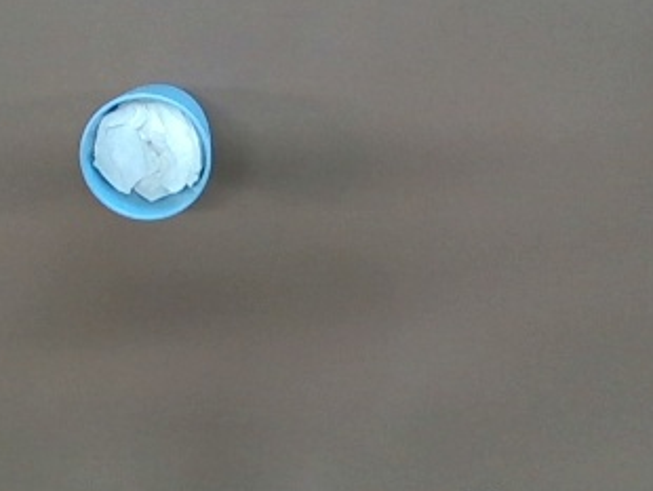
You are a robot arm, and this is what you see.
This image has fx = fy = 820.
Input: Determine whether the paper-filled cup at pixel (150,154) is positioned at a distance of less than 10 in from the camera. (yes/no)
Output: no
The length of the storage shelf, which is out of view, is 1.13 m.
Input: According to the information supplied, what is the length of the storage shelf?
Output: 1.13 m
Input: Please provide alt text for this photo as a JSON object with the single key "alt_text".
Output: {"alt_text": "Overhead view of a blue round container holding crumpled white material on a plain brownish-grey surface."}
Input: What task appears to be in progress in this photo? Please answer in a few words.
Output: Possibly approaching or picking up a container
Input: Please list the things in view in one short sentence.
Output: A blue, round container filled with crumpled white material stands on a plain brownish-grey surface.
